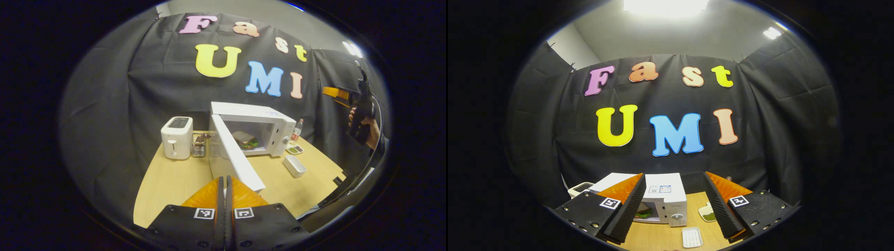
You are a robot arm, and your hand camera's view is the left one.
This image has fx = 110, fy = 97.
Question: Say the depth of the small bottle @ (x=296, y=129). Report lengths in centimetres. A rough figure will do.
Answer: 74

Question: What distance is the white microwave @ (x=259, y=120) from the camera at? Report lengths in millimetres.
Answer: 496

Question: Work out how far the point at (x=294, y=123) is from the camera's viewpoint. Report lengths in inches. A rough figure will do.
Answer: 20

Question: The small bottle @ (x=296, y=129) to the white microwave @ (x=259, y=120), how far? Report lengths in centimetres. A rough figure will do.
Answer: 48

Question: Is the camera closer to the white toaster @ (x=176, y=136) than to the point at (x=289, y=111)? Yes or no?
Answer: Yes.

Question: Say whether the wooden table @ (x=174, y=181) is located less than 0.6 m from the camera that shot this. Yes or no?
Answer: Yes.

